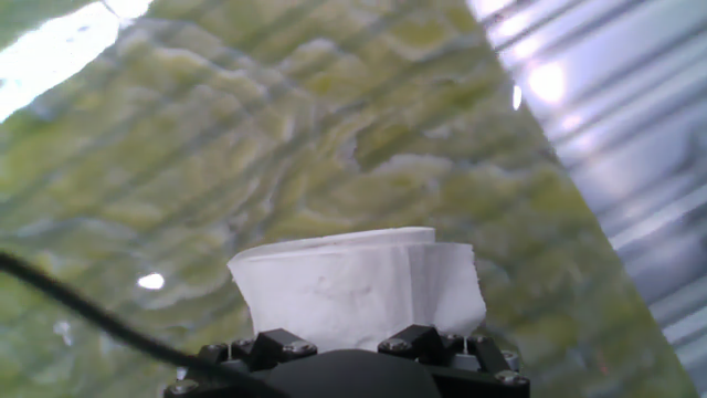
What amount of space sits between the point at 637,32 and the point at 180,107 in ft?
1.08

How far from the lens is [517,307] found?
0.36 m

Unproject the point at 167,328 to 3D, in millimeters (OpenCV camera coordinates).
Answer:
(-147, 104, 390)

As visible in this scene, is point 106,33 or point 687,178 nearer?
point 687,178

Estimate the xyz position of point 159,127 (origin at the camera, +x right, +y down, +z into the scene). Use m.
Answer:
(-0.148, -0.050, 0.377)

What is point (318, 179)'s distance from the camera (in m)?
0.37

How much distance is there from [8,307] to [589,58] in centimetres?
48.0

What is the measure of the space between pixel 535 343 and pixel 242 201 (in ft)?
0.79

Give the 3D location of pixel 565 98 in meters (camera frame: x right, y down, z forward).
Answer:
(0.146, -0.067, 0.351)

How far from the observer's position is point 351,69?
36.1 cm

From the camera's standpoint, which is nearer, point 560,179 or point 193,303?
point 560,179

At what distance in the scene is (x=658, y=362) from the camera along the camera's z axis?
35.8 centimetres

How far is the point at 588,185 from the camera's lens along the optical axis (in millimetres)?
354

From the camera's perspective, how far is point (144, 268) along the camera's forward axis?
0.39 metres

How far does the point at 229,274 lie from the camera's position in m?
0.38

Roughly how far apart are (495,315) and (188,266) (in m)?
0.23

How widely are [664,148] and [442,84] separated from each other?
159 mm

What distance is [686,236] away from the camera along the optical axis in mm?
351

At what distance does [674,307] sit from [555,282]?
0.09m

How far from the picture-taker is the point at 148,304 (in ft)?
1.28

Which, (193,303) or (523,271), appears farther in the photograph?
(193,303)
